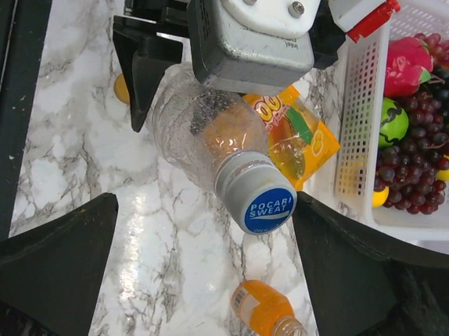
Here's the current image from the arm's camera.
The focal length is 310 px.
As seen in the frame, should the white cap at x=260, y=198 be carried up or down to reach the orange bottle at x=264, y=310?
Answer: down
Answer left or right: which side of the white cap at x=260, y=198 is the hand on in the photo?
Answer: left
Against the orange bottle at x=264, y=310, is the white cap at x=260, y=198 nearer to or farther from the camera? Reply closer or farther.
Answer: closer
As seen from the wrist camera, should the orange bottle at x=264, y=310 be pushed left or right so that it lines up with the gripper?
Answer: left
